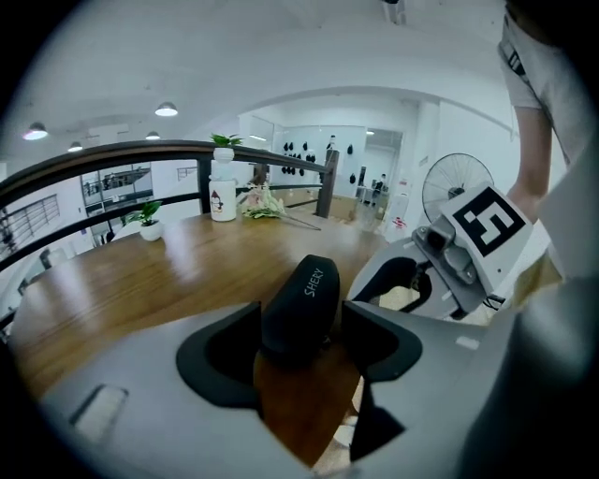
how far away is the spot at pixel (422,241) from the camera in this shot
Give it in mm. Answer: 117 mm
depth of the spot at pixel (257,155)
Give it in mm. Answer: 696 mm
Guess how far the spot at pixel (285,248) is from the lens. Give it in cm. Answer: 32.3 cm
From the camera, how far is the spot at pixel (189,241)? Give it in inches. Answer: 11.2 in
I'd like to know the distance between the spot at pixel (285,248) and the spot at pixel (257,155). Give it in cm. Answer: 63.2 cm
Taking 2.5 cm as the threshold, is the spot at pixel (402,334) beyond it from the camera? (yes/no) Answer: yes
